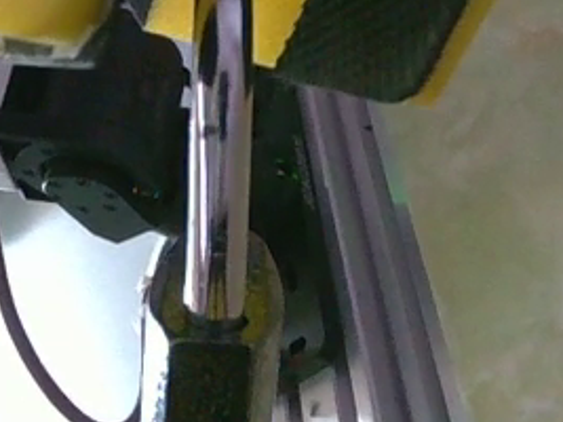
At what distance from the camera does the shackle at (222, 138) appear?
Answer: Close to 2.6 in.
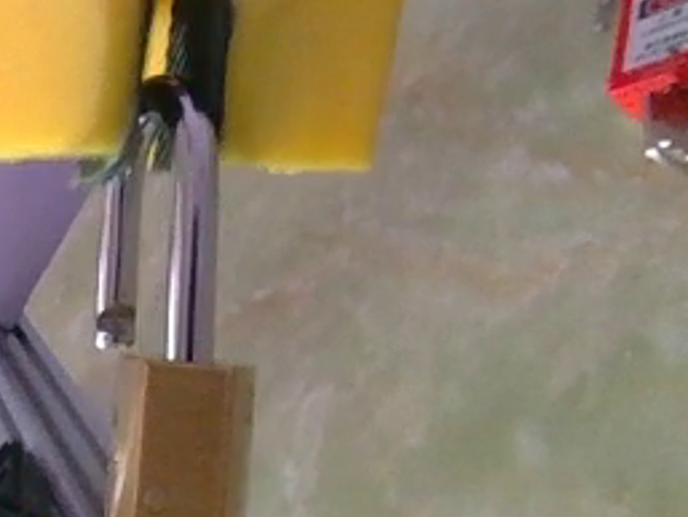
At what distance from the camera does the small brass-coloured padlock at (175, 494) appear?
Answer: Close to 3.0 in.
